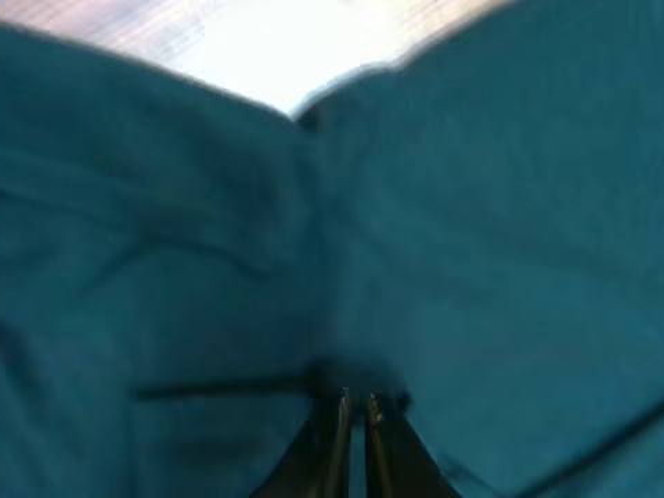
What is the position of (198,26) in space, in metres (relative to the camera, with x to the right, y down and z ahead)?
(-0.061, -0.102, 0.210)

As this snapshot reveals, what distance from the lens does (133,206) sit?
0.208 metres

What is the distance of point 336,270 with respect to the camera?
213mm

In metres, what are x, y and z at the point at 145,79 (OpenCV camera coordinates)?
(-0.083, -0.076, 0.207)

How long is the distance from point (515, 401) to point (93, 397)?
7.85 inches

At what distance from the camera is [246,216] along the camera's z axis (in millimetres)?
211

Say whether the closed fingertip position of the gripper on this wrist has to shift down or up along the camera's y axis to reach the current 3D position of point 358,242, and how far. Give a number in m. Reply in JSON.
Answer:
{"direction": "up", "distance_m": 0.037}

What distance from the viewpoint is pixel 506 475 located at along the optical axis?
21.9cm

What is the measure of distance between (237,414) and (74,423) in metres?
0.071

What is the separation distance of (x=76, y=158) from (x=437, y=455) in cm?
21.8

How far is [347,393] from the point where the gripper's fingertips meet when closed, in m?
0.124

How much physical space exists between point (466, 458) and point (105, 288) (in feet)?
0.621

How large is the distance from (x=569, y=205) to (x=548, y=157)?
27 millimetres

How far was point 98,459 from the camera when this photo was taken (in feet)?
0.679

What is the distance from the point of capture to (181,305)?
209 mm

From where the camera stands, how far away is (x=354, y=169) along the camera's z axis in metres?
0.214

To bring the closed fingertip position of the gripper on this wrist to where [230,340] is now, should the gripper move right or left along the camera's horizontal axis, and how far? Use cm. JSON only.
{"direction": "left", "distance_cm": 5.2}

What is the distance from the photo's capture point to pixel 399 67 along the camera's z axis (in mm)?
216

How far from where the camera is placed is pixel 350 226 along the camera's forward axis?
8.41 inches

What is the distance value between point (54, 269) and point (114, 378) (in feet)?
0.181

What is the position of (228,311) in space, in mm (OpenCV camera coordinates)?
(-47, 29, 210)

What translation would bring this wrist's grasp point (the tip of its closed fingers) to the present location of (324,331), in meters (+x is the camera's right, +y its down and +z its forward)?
(-0.009, 0.005, 0.118)
